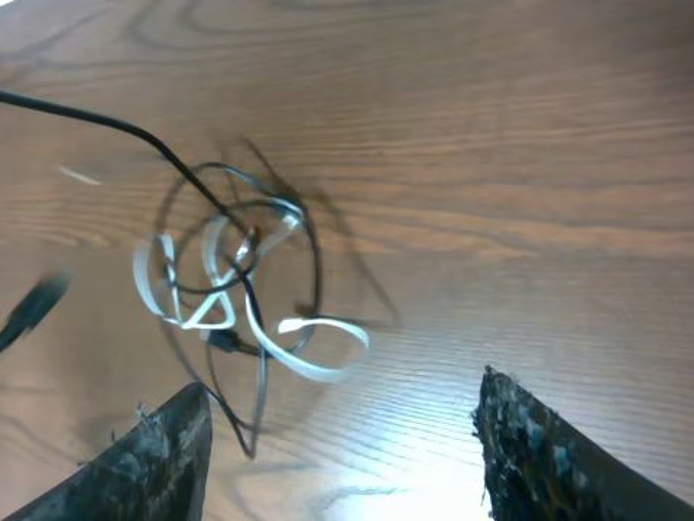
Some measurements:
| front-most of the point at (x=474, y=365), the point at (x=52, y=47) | point at (x=474, y=365) |
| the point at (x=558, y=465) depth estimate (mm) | 66 |
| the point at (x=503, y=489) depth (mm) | 82 |
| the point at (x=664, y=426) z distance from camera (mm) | 291 |
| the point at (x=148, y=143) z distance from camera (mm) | 509 |
